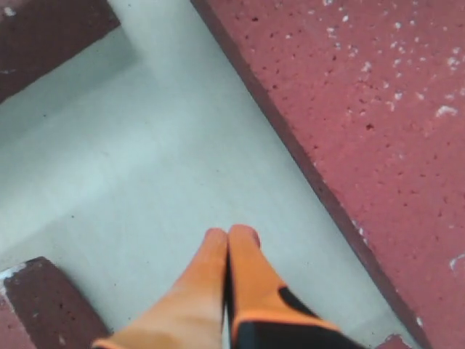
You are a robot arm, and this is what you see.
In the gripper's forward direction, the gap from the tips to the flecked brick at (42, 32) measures seven centimetres.
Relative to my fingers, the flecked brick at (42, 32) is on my left.
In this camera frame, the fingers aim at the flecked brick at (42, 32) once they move up.
